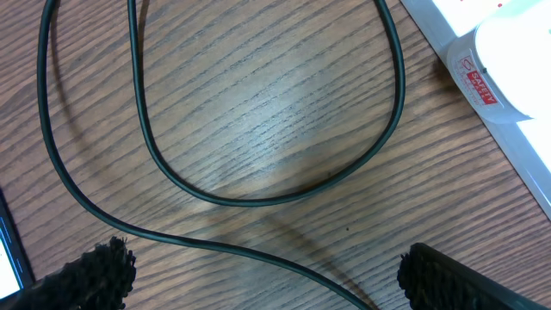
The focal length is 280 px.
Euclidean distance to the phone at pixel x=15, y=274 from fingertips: 19 cm
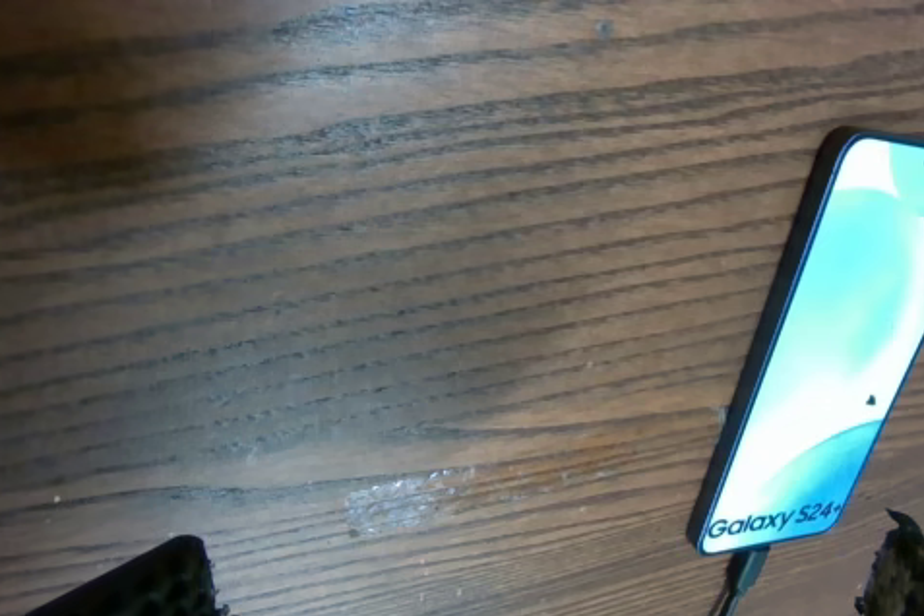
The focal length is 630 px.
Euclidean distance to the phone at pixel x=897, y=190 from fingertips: 17 cm
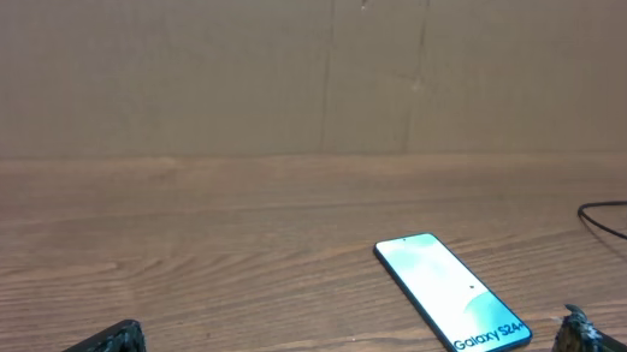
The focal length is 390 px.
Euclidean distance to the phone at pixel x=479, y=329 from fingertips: 26 cm
